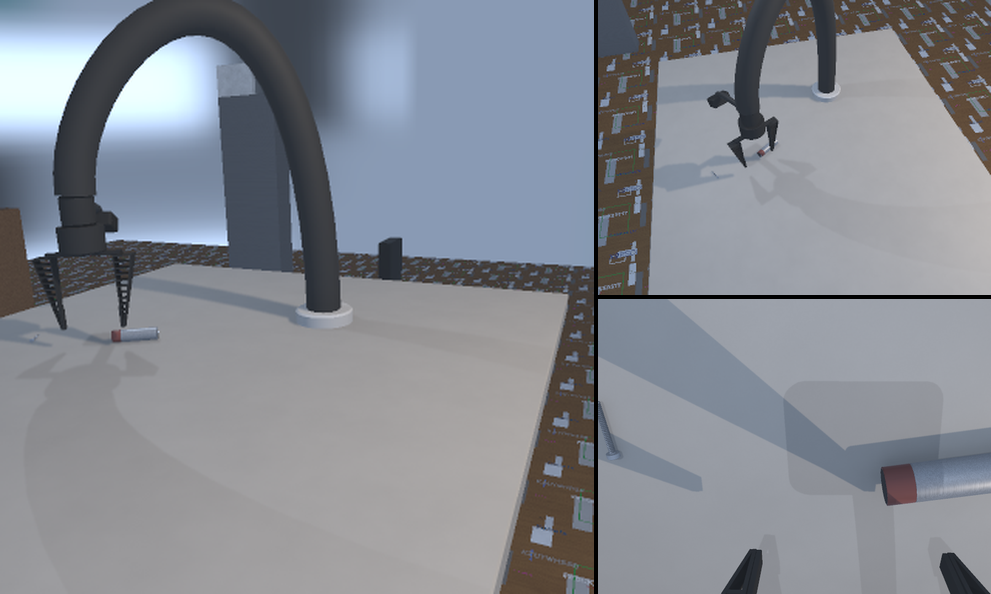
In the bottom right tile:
which one closer to camera, the bolt at (606,432) or the spot at pixel (826,538)? The bolt at (606,432), I think.
Which is nearer in depth, the battery at (957,477) or the spot at pixel (826,551)? The battery at (957,477) is the nearer one.
depth from camera for the spot at pixel (745,375)
No need to be exact. Roughly 16 centimeters.
How much deeper does the spot at pixel (610,572) sit in the image than the spot at pixel (703,366)? No need to be exact. I'd say 6 centimeters.
Let me know whether the spot at pixel (719,362) is farther from the camera than 30 centimeters. no
how far is it the bolt at (606,432) to the spot at pixel (610,572)
No need to be exact. 9 centimeters or so.
